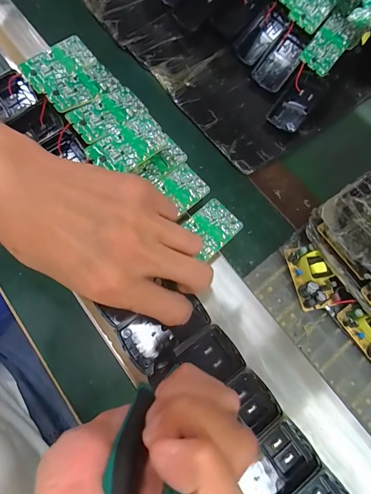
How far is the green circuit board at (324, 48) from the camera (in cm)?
36.7
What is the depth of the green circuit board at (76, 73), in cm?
28.2
